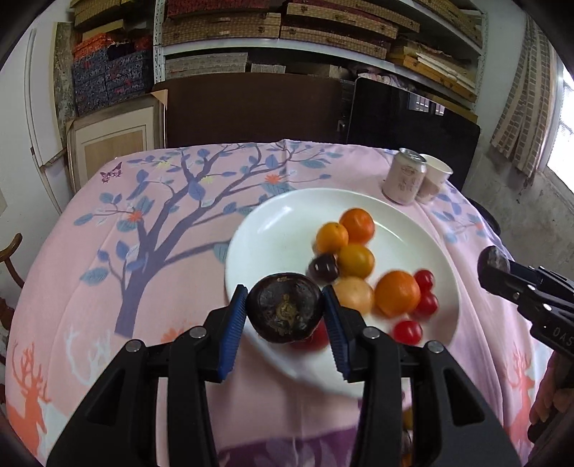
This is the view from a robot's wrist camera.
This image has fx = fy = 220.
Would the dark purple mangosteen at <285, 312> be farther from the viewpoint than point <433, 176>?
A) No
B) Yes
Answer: A
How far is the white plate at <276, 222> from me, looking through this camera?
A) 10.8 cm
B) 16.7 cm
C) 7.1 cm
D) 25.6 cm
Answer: D
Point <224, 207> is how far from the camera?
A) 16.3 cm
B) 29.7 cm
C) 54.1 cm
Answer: B
